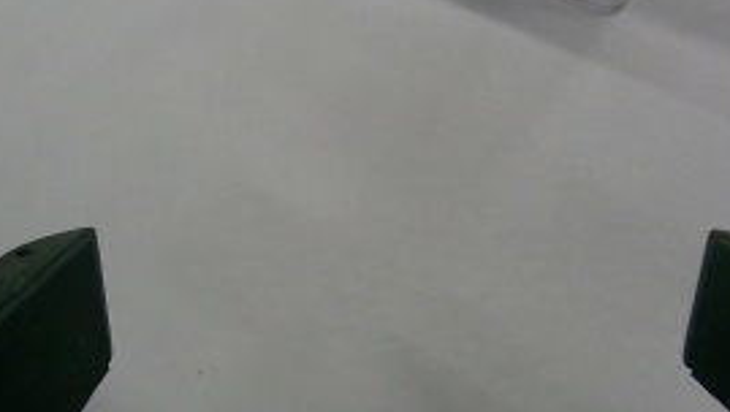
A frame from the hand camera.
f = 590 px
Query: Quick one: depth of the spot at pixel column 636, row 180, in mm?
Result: 183 mm
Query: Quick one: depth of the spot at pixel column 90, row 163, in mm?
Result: 192 mm
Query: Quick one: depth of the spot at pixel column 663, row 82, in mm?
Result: 199 mm
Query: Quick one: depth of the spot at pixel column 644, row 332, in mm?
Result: 162 mm
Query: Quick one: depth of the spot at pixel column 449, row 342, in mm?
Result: 162 mm
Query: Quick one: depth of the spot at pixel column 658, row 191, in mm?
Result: 181 mm
